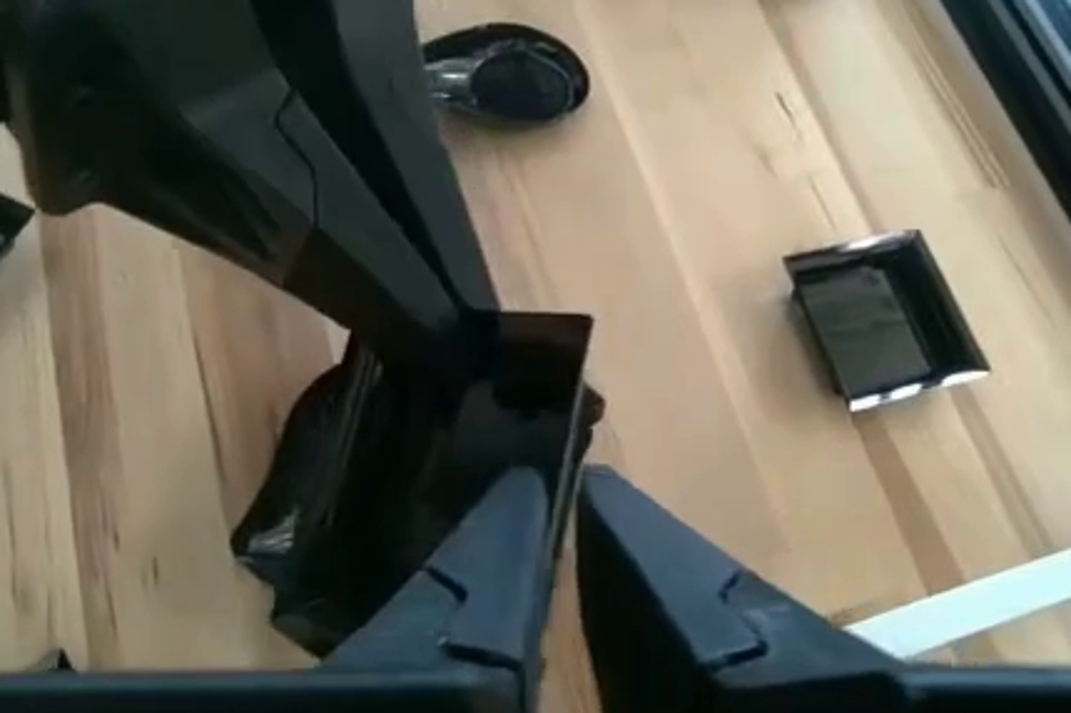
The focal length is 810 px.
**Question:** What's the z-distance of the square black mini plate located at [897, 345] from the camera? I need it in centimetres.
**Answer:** 30.3 centimetres, roughly.

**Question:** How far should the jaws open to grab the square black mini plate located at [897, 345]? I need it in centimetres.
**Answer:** I'd put it at 5.6 centimetres.

